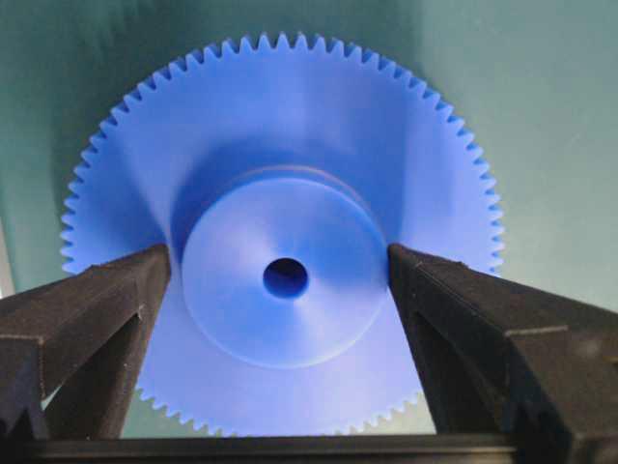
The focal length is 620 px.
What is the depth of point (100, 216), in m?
0.17
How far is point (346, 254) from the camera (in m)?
0.16
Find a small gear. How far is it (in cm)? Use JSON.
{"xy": [282, 238], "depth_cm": 16.2}
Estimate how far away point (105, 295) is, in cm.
12.2
